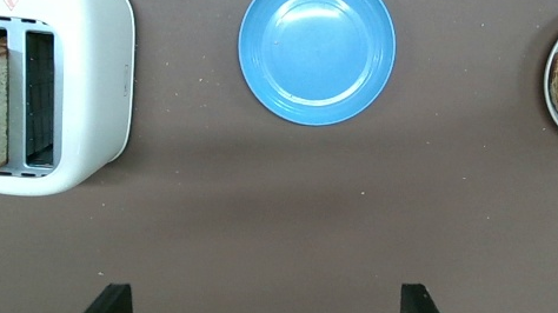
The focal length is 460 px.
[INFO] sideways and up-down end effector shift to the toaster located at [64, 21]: Left 20 centimetres / up 13 centimetres.
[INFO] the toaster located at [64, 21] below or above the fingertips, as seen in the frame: Above.
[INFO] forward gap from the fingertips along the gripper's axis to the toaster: 26 centimetres.
